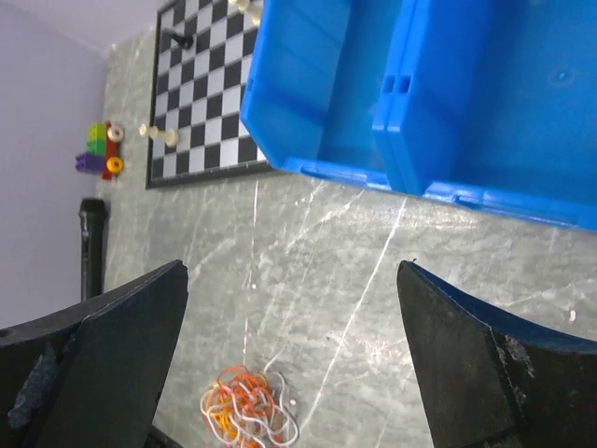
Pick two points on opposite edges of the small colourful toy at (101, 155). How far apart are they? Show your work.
Real span ≈ 10.3 cm
Edge pixels: (96, 173), (112, 124)
Span in the image = sqrt((112 - 96)^2 + (173 - 124)^2) = 52 px
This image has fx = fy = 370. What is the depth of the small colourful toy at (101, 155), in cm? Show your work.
Distance from the camera = focal length * real span / span in the image = 370 * 10.3 / 52 = 73.3 cm
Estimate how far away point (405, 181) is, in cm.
27.8
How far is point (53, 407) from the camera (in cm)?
7.0
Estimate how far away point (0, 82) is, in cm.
69.5
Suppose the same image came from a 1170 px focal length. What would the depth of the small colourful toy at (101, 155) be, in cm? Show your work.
Distance from the camera = focal length * real span / span in the image = 1170 * 10.3 / 52 = 231.8 cm
